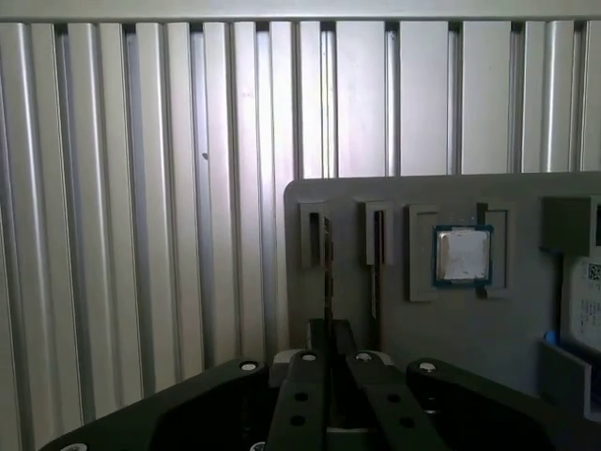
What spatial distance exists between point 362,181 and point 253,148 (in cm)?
6.9

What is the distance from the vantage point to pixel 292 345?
9.08 inches

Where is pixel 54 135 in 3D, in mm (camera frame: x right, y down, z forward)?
(-149, -57, 223)

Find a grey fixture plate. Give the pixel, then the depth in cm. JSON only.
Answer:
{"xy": [441, 328], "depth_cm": 23.2}

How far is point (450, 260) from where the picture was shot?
0.713 ft

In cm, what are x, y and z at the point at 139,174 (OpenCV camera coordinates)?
(-10.0, -3.4, 22.7)

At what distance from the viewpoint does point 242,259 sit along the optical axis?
9.17 inches

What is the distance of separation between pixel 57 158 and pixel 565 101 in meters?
0.318

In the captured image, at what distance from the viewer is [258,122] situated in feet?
0.743

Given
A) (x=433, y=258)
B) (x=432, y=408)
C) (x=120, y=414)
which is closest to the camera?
(x=120, y=414)

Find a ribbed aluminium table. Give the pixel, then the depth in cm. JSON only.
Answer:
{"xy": [142, 236], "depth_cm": 23.0}

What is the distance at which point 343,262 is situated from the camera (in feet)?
0.739

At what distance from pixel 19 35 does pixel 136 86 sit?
2.84 inches

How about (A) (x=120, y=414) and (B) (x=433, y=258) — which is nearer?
(A) (x=120, y=414)

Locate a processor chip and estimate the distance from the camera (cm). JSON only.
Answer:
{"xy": [463, 256], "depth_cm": 21.7}

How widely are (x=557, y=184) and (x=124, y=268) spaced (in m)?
0.274

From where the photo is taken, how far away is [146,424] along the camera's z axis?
8.0 centimetres

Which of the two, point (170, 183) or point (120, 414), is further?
point (170, 183)

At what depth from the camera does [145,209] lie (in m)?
0.229

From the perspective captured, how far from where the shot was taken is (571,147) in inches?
9.25
